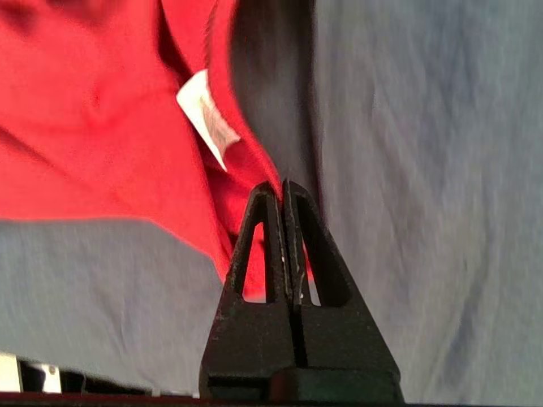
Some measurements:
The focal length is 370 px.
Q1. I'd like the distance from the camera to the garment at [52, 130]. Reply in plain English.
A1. The camera's distance to the garment at [52, 130] comes out to 0.149 m.

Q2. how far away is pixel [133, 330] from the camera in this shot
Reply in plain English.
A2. Along the camera's viewing axis, pixel [133, 330] is 0.194 m out.

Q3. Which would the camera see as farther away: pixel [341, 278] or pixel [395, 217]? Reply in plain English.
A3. Of pixel [341, 278] and pixel [395, 217], the one farther from the camera is pixel [395, 217].

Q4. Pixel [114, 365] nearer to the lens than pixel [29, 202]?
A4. No

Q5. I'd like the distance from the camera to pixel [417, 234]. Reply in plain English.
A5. The camera sees pixel [417, 234] at a depth of 0.162 m.

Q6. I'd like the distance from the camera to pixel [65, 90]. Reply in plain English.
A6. From the viewpoint of this photo, pixel [65, 90] is 0.142 m away.

